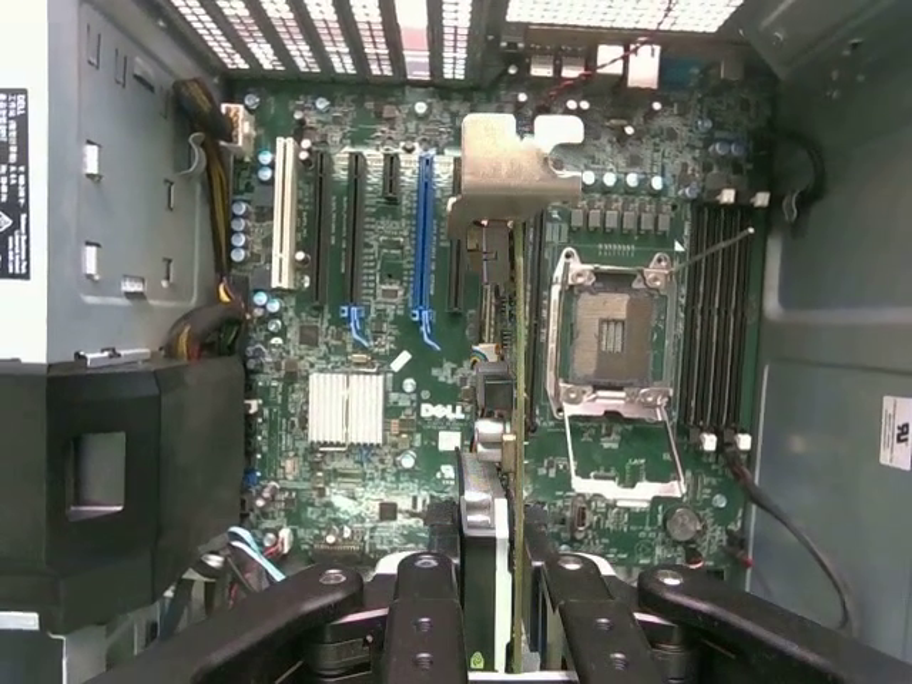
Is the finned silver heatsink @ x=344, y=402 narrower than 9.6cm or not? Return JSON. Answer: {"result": true}
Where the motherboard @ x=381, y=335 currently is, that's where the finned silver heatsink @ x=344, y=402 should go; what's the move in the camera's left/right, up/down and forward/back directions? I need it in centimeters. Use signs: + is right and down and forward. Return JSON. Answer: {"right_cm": 2.1, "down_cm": -4.0, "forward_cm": 0.5}
